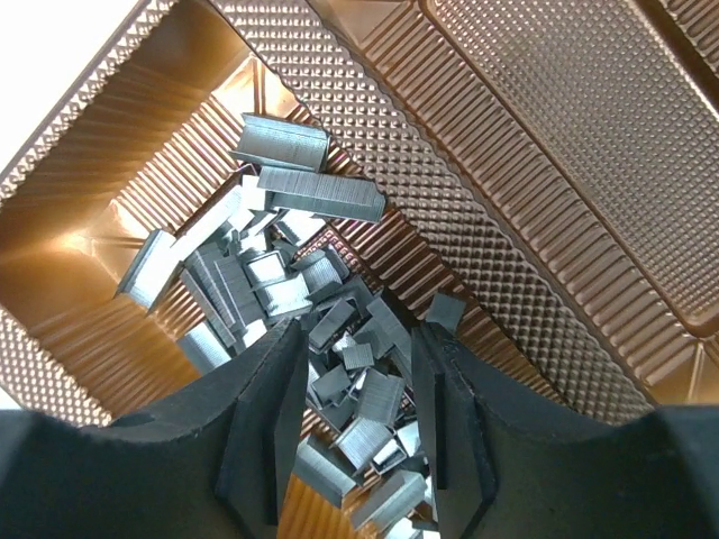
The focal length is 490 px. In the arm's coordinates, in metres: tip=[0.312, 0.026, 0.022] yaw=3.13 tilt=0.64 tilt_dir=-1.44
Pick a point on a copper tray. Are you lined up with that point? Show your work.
Copper tray: pixel (598, 143)
Spot straight below the gripper: (361, 318)
Error right in the image ≈ 0.070 m
Error up in the image ≈ 0.056 m
Image right, in the arm's axes = (cos(yaw), sin(yaw)) = (cos(3.13), sin(3.13)) = (-1.000, 0.012)
Image up, in the arm's axes = (-sin(yaw), cos(yaw)) = (-0.012, -1.000)
Move = error right × image right + error up × image up = 0.070 × (-1.000, 0.012) + 0.056 × (-0.012, -1.000) = (-0.071, -0.055) m
Goal = tip + move = (0.312, 0.026) + (-0.071, -0.055) = (0.241, -0.029) m
Distance to move = √((-0.071)² + (-0.055)²) = 0.090 m
Lined up (within 0.02 m)? 0.090 ≥ 0.02, so no
